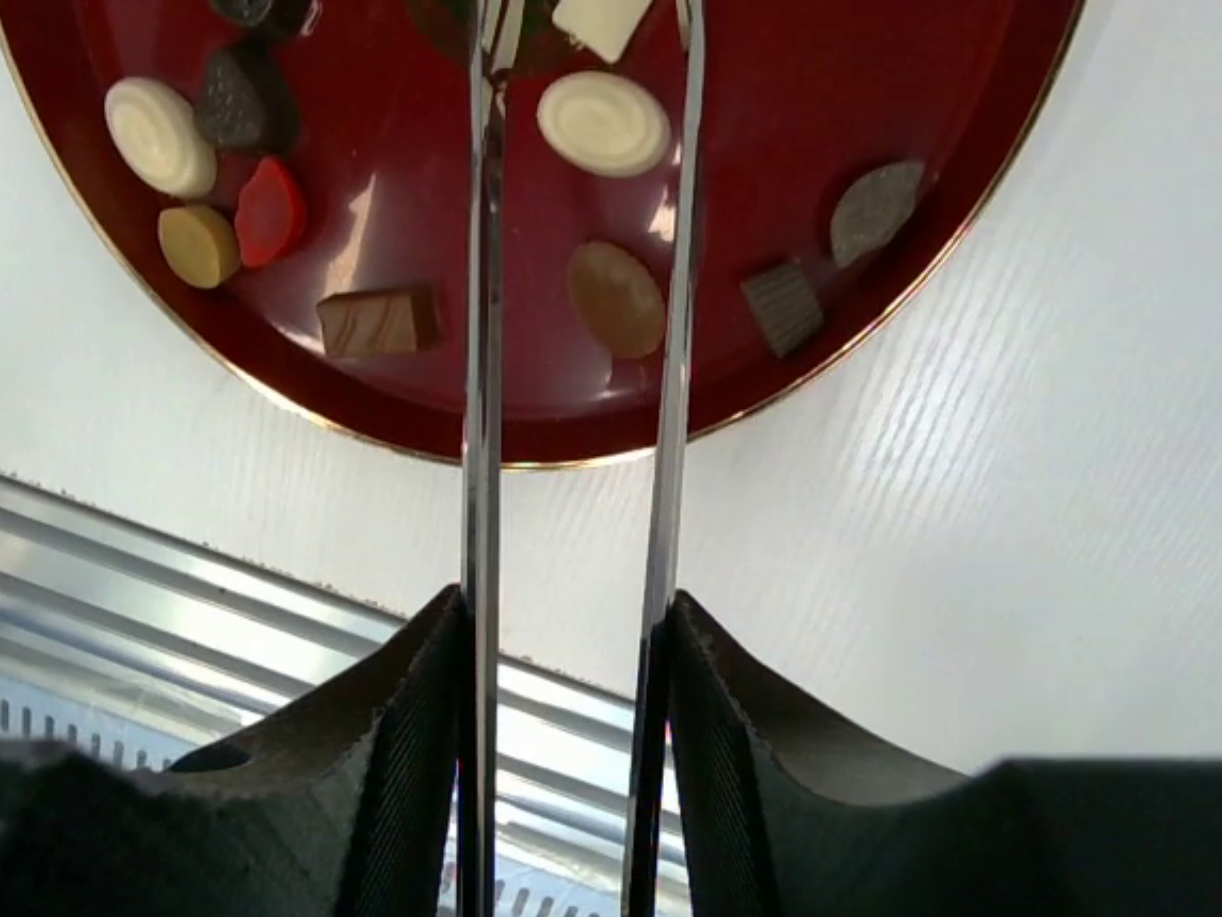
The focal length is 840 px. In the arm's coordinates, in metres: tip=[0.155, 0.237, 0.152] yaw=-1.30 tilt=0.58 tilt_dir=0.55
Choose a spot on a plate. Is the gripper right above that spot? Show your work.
Plate: pixel (826, 90)
Where the gripper would land: (638, 455)
Error right in the image ≈ 0.048 m
Error up in the image ≈ 0.105 m
Image right, in the arm's axes = (cos(yaw), sin(yaw)) = (cos(-1.30), sin(-1.30)) = (0.267, -0.964)
Image up, in the arm's axes = (-sin(yaw), cos(yaw)) = (0.964, 0.267)
Move = error right * image right + error up * image up = 0.048 * (0.267, -0.964) + 0.105 * (0.964, 0.267) = (0.114, -0.018) m
Target = tip + move = (0.155, 0.237) + (0.114, -0.018) = (0.269, 0.219) m
Length of the move = sqrt(0.114^2 + (-0.018)^2) = 0.115 m
Lined up (within 0.02 m)? 0.115 >= 0.02, so no
